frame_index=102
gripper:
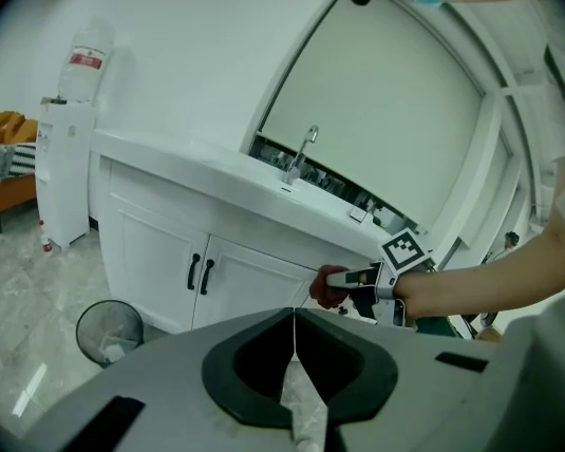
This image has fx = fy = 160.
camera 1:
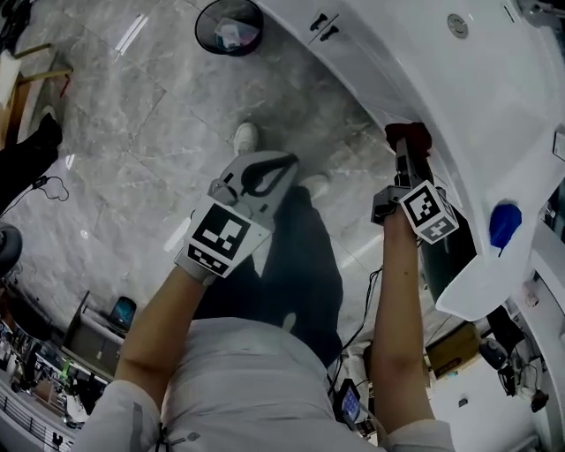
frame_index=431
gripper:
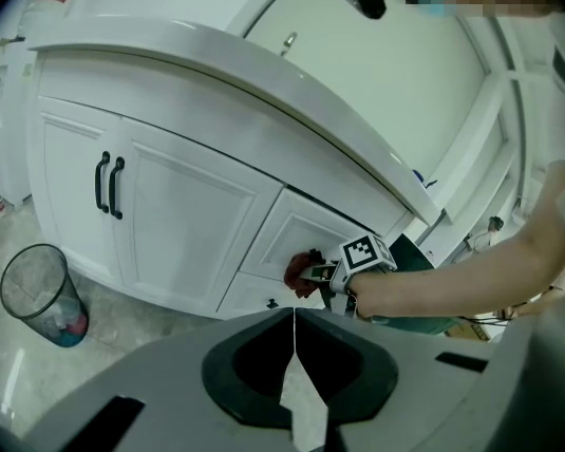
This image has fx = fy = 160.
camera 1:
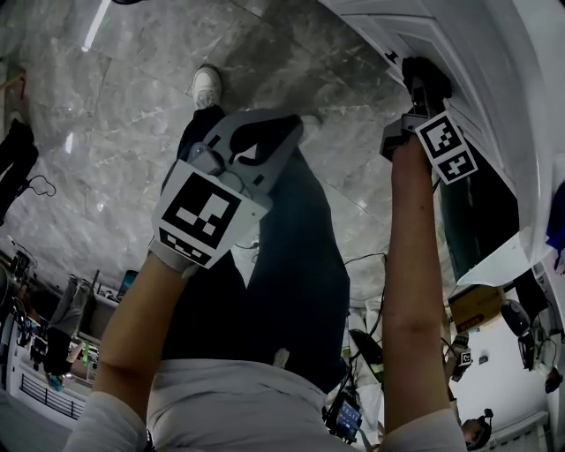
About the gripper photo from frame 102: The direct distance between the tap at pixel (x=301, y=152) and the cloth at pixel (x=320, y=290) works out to 52.4 centimeters.
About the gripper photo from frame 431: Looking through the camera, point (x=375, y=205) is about 30.3 centimeters away.
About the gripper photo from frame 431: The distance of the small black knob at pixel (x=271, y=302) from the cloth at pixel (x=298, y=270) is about 16.5 centimeters.
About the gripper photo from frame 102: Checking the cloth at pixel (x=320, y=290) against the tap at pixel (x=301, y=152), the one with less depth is the cloth.
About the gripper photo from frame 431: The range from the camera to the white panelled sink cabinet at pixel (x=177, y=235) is 28.2 centimeters.
